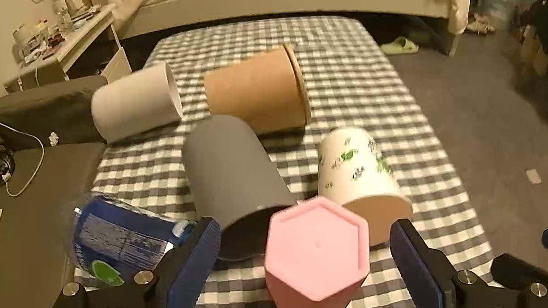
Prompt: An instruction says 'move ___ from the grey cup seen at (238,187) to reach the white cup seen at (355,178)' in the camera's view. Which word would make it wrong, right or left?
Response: left

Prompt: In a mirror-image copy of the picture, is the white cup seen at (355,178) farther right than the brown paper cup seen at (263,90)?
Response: no

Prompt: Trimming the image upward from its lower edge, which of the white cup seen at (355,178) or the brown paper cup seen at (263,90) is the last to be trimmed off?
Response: the brown paper cup

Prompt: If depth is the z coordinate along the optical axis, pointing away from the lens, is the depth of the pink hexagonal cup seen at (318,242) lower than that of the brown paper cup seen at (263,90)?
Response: yes

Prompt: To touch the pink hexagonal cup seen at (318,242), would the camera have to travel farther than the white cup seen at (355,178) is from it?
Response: no

